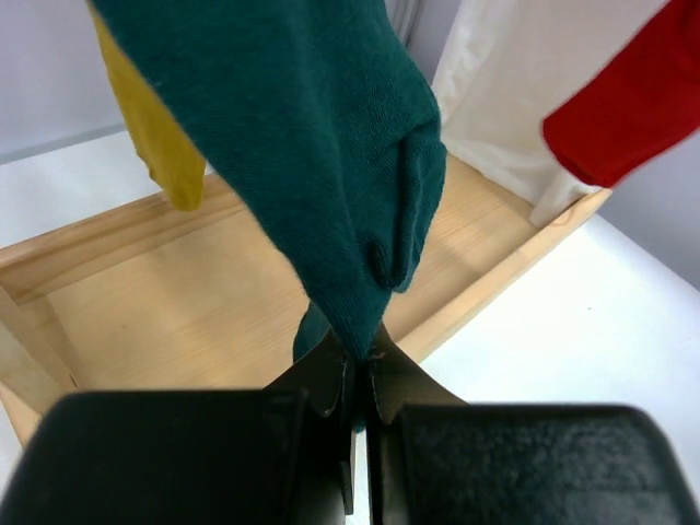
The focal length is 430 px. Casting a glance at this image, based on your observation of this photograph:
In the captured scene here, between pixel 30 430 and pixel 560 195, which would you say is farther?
pixel 560 195

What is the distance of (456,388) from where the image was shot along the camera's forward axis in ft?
1.173

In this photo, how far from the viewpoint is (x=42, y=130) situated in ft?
1.423

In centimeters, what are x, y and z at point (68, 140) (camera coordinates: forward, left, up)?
(44.3, 30.1, 12.9)

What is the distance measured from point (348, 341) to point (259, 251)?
0.304 m

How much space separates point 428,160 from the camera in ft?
0.401

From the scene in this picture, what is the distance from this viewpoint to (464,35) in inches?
17.13

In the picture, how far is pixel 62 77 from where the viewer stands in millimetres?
414

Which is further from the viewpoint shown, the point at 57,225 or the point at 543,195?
the point at 543,195

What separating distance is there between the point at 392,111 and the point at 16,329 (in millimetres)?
176

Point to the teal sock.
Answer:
[317,164]

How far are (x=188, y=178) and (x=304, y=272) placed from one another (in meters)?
0.253

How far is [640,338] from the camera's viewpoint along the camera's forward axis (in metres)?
0.432

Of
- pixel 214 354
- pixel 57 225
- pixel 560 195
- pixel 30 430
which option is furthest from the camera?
pixel 560 195

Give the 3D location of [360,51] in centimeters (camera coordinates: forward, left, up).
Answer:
(10.1, -0.1, 5.0)

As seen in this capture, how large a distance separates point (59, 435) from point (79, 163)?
480 mm

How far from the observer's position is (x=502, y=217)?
0.494 m

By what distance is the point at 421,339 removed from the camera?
0.322 m
